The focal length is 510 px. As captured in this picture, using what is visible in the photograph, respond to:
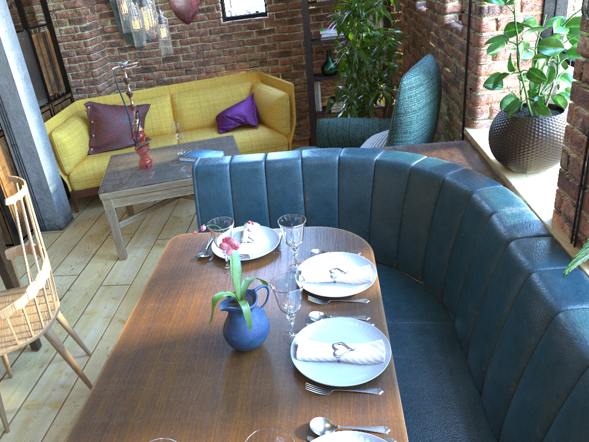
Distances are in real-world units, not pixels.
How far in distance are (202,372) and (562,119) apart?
4.90 feet

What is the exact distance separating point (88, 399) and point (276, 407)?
1.69ft

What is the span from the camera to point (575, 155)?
4.90 feet

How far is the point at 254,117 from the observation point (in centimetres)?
432

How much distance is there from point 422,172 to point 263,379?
1.15 metres

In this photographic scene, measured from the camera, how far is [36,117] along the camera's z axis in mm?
3486

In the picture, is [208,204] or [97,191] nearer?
[208,204]

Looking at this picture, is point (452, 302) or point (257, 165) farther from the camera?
point (257, 165)

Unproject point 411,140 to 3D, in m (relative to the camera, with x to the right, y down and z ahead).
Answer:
(0.57, -0.39, 2.53)

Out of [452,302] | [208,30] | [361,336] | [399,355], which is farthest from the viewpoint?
[208,30]

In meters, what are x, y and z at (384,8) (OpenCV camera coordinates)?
(0.56, -1.32, 3.20)

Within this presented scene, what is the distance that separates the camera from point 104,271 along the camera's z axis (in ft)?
10.5

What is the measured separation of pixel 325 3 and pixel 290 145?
1.16 meters

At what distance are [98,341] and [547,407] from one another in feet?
6.86

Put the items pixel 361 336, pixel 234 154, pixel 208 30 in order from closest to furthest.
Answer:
pixel 361 336
pixel 234 154
pixel 208 30

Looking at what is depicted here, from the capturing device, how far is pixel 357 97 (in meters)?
3.48

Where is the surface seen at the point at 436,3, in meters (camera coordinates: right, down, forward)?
(0.83, -1.29, 3.08)

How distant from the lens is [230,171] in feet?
7.82

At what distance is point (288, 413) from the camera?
4.12ft

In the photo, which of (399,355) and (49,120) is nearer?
(399,355)

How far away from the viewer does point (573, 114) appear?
4.84 feet

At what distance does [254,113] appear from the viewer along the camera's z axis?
14.3ft

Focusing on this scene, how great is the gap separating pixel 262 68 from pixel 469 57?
2512 millimetres
